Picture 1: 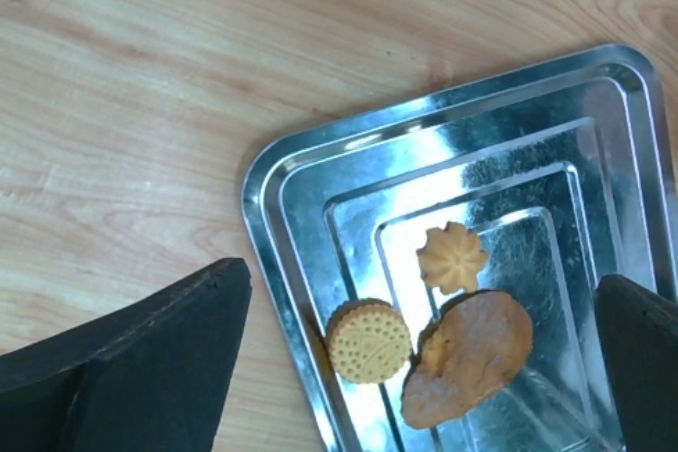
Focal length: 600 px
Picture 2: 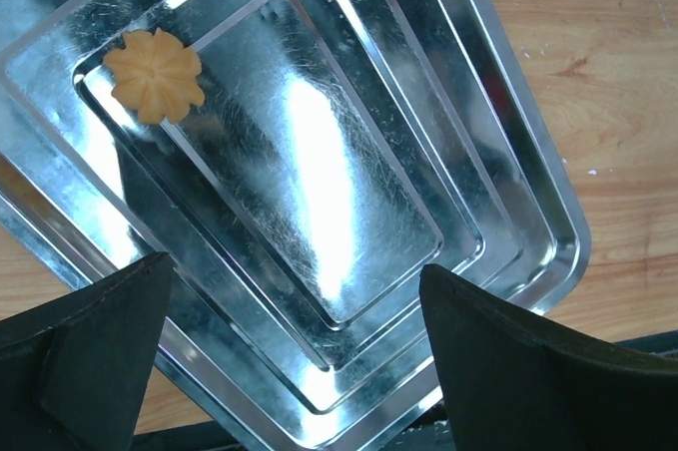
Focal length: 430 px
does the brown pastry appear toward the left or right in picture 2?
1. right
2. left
2
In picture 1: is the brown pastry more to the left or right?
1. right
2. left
1
